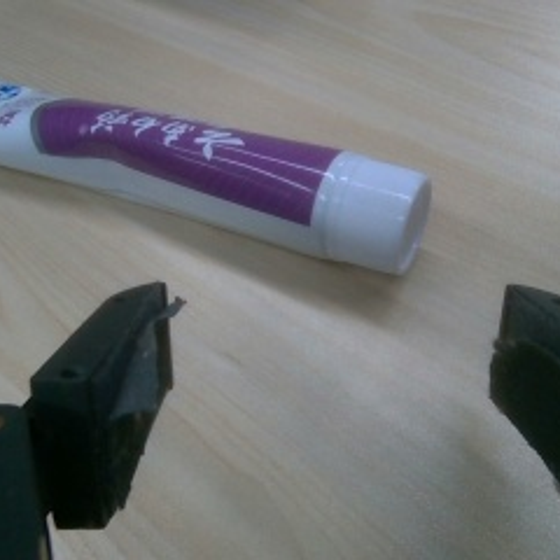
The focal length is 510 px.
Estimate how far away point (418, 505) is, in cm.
11.7
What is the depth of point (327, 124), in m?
0.187
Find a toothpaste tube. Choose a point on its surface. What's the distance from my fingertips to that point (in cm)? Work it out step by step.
Where the fingertips would meet: pixel (326, 309), depth ≈ 11.2 cm
Toothpaste tube: pixel (330, 204), depth ≈ 12.6 cm
Ahead = object depth - fingertip depth = 12.6 - 11.2 = 1.4 cm
Right of the fingertips ≈ 0.2 cm
Down from the fingertips ≈ -2.5 cm
Total distance = √(ahead² + right² + down²) = √(1.4² + 0.2² + (-2.5)²) = 2.9 cm
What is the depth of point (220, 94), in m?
0.204
